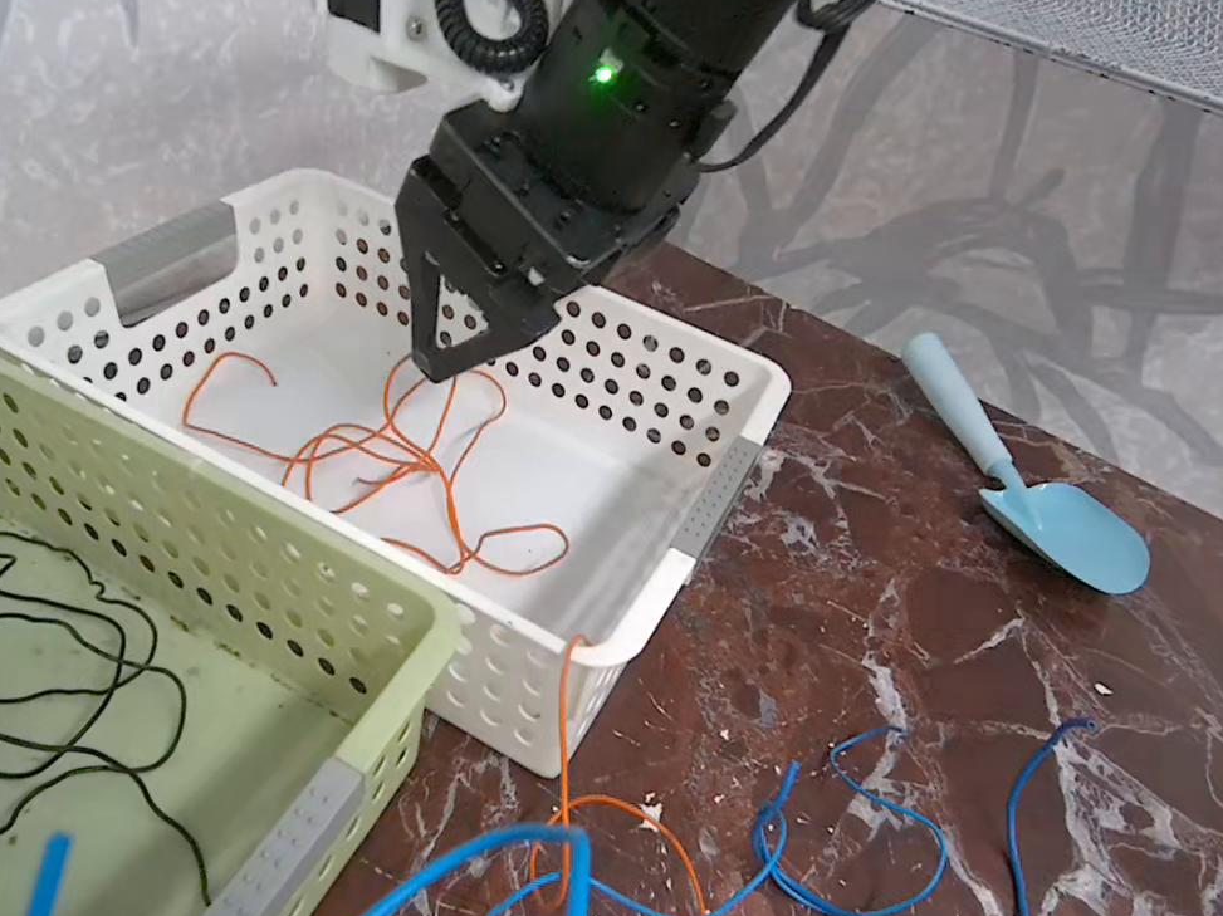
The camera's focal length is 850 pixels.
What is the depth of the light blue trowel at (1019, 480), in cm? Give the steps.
True size ≈ 18.2 cm
Edge pixels: (910, 374), (1133, 591)
Size in the image = sqrt((1133 - 910)^2 + (591 - 374)^2) = 311 px
Distance from the camera = focal length * true size / size in the image = 850 * 18.2 / 311 = 49.7 cm
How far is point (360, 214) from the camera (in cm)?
47.6
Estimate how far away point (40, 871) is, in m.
0.267
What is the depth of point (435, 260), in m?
0.298
